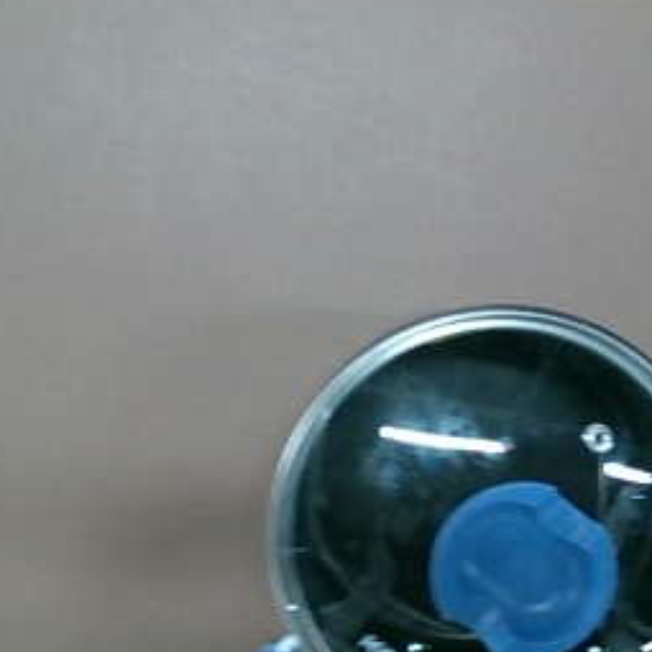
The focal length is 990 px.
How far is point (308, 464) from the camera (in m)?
0.372
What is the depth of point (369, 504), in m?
0.377
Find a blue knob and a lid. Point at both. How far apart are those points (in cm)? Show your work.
Blue knob: at (522, 566), depth ≈ 33.0 cm
Lid: at (499, 502), depth ≈ 32.3 cm
Offset across the image ≈ 2.4 cm
Depth offset = 33.0 - 32.3 = 0.7 cm
Straight-line distance = sqrt(offset across the image^2 + depth offset^2) = sqrt(2.4^2 + 0.7^2) = 2.5 cm
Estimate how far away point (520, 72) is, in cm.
43.7
